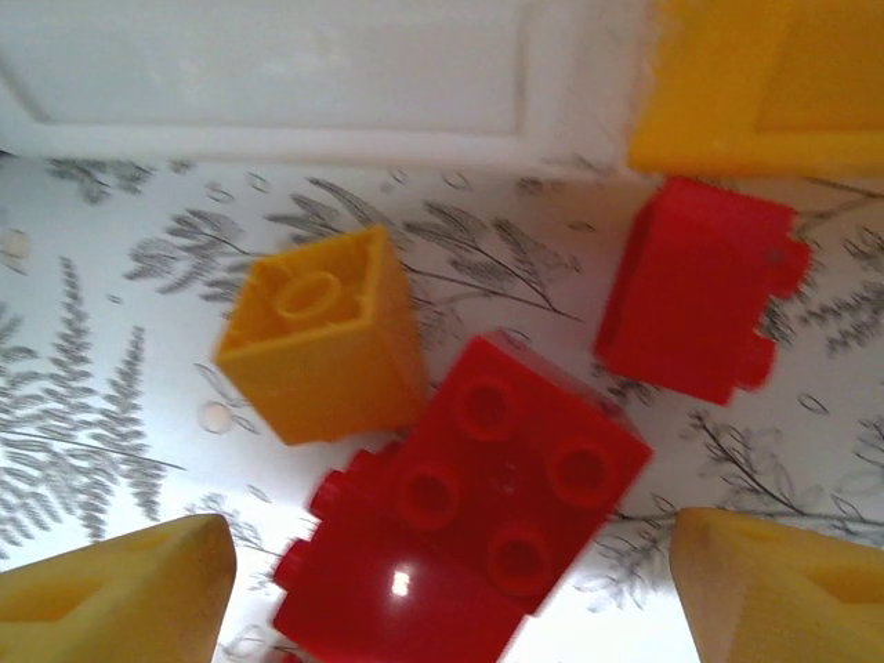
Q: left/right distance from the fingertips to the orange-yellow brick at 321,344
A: 2.3 centimeters left
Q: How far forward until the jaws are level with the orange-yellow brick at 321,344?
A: approximately 1.6 centimeters
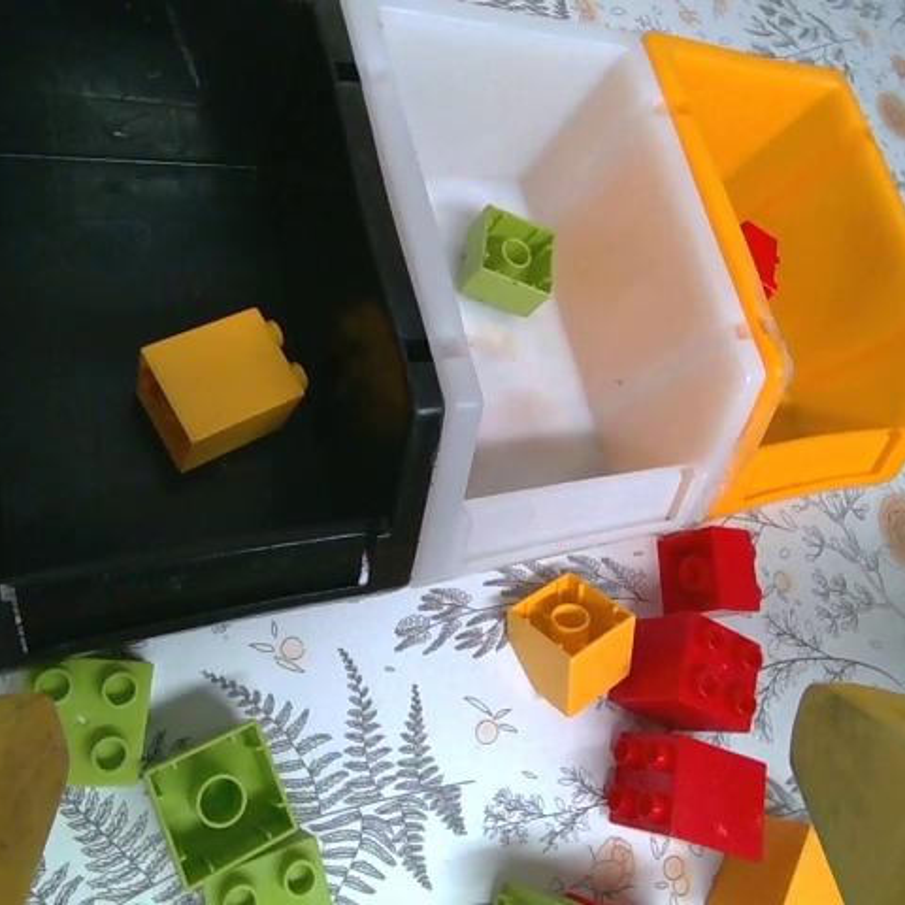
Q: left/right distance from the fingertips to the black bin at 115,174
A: 10.8 centimeters left
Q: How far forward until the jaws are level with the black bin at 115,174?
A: approximately 20.5 centimeters
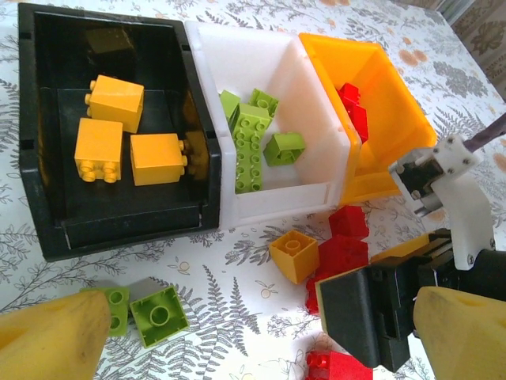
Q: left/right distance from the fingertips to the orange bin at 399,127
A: 16.3 centimeters right
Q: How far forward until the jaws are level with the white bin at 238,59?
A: approximately 27.4 centimeters
